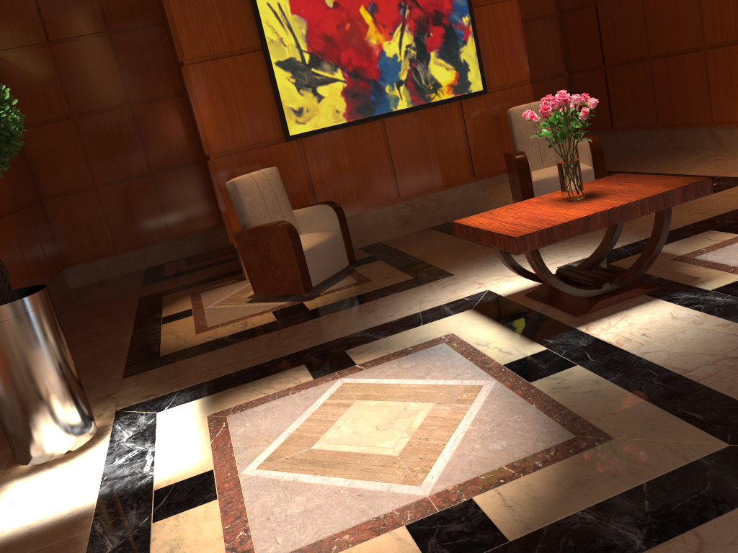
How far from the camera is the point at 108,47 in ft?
23.3

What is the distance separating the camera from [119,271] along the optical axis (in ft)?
24.8

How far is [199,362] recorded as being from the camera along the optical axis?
3928mm

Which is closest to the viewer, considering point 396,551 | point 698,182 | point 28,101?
point 396,551

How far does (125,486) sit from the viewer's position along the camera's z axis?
265 cm

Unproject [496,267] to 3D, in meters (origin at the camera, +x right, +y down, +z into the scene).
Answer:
(0.89, 0.12, 4.47)

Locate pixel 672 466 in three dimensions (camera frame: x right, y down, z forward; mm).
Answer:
(950, 674, 1997)

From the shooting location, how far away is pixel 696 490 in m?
1.87

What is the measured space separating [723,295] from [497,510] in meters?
1.88

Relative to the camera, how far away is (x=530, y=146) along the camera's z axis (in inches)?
229

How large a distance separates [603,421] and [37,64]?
693 cm

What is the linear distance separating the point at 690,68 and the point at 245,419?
20.3ft

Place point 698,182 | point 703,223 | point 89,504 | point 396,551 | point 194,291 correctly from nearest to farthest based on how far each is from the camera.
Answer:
point 396,551 < point 89,504 < point 698,182 < point 703,223 < point 194,291

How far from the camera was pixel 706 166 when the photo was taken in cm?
612

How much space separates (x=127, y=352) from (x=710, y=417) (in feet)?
12.0

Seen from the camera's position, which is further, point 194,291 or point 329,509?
point 194,291

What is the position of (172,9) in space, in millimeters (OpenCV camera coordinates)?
(-1612, -1988, 5241)

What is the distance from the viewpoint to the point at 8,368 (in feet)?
9.63

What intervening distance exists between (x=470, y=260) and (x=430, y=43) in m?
2.26

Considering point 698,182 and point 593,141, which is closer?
point 698,182

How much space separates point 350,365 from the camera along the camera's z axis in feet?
11.0

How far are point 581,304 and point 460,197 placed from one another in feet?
9.94

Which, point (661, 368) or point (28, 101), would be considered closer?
point (661, 368)
